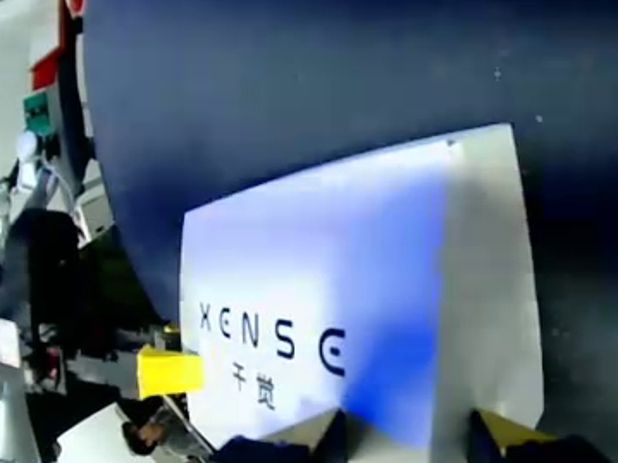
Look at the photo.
Estimate the distance between the camera and the point at (381,296).
9.4 cm

Compared with the point at (370,23), is the point at (432,18) closer to the camera? Answer yes or no.
yes

So how far is the point at (381,296) from the point at (611,286)?
9.6 cm

Quick check: how far is the point at (610,377) from the point at (432,18)?
17.6 cm

what depth is the point at (611,286) at
10.1 cm

